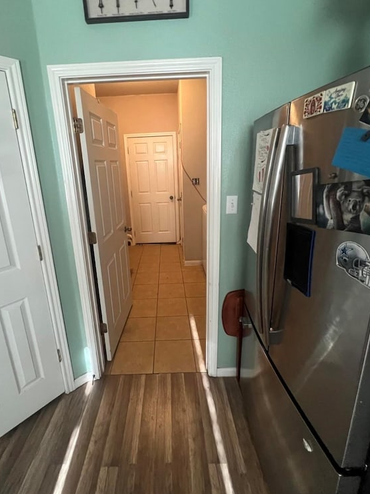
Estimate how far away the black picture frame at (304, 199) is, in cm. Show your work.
Endpoints: (307, 168), (304, 223)
Actual size ≈ 16.8 cm
Size in the image = √((307 − 304)² + (223 − 168)²) = 55 px
Focal length ≈ 220 px
Distance from the camera = focal length × actual size ÷ size in the image = 220 × 16.8 ÷ 55 = 67.2 cm
